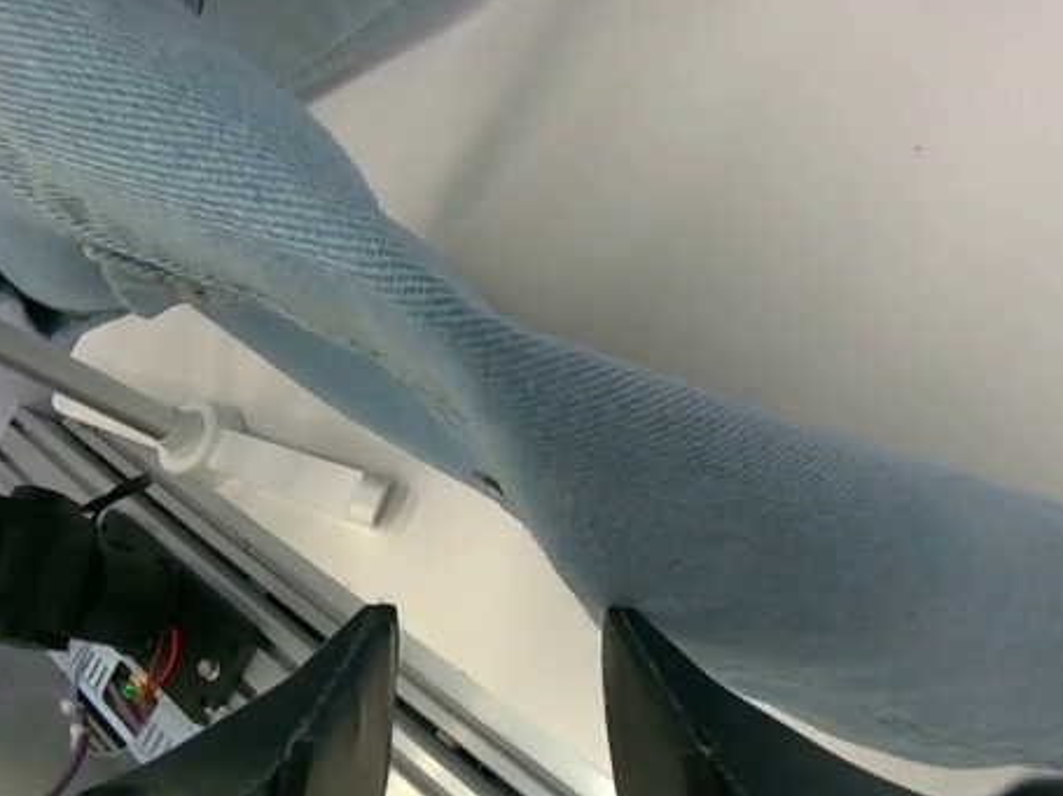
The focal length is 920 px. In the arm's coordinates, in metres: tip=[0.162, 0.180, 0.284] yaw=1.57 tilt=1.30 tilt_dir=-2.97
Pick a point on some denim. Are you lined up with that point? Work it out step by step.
Denim: pixel (117, 150)
Going straight down, the gripper lands at: (866, 772)
Gap right in the image: about -0.020 m
Gap up in the image: about 0.057 m
Image right, in the arm's axes = (cos(yaw), sin(yaw)) = (cos(1.57), sin(1.57)) = (0.001, 1.000)
Image up, in the arm's axes = (-sin(yaw), cos(yaw)) = (-1.000, 0.001)
Move = gap right * image right + gap up * image up = -0.020 * (0.001, 1.000) + 0.057 * (-1.000, 0.001) = (-0.057, -0.020) m
Goal = tip + move = (0.162, 0.180) + (-0.057, -0.020) = (0.105, 0.160) m
Length of the move = sqrt((-0.057)^2 + (-0.020)^2) = 0.060 m
Lined up (within 0.02 m)? 0.060 >= 0.02, so no
